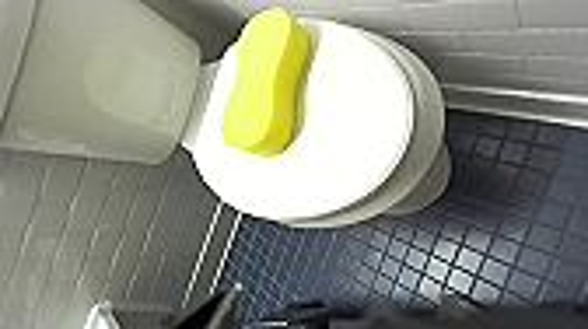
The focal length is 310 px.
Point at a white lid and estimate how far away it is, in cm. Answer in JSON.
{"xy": [299, 183], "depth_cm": 48.2}
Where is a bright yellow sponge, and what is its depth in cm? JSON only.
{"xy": [257, 127], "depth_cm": 47.7}
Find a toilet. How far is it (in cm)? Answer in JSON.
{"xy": [113, 96], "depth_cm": 63.9}
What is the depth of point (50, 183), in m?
0.778
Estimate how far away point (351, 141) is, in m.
0.434
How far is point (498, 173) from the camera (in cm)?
67.4
